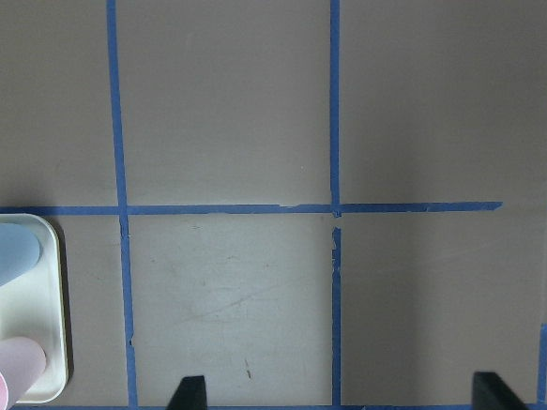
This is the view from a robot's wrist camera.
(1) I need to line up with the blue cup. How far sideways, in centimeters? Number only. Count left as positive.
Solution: 30.9
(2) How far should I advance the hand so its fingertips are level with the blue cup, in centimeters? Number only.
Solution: 28.2
